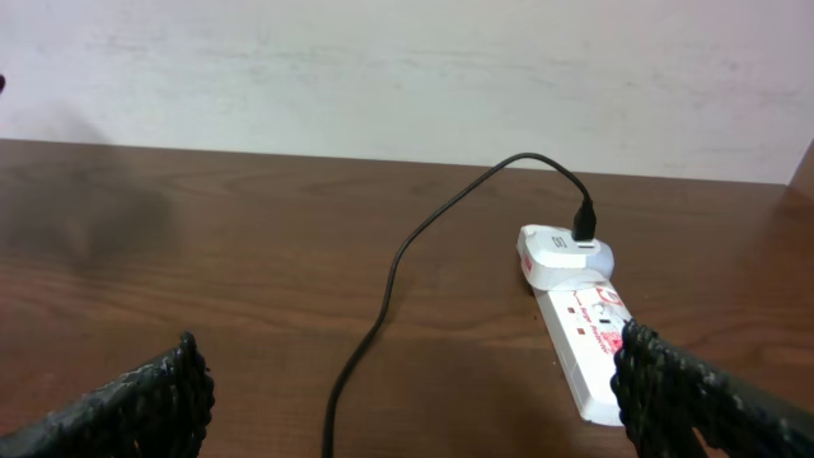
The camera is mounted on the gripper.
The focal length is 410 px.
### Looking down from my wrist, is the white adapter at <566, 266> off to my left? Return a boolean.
false

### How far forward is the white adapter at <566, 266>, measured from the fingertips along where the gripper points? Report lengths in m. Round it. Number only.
0.22

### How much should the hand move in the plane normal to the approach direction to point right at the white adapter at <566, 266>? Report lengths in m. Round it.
right 0.13 and down 0.09

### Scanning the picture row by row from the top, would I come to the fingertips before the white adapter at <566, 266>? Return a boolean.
false

